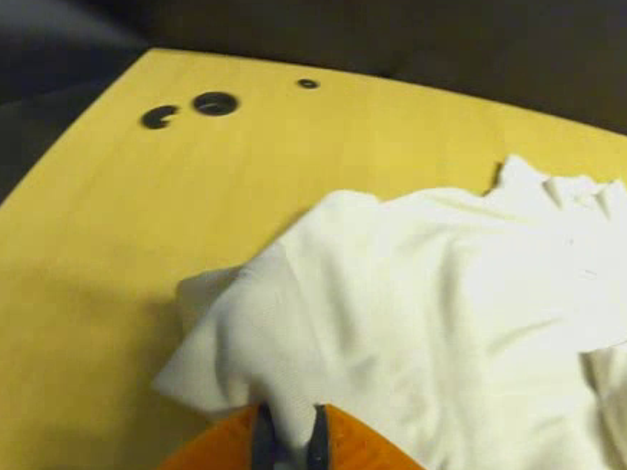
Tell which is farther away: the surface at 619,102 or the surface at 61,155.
the surface at 619,102

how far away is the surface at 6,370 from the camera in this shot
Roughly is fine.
about 0.25 meters

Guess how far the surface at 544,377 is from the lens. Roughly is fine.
about 0.29 meters

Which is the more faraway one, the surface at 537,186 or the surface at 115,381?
the surface at 537,186

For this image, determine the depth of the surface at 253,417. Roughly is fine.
about 0.13 meters

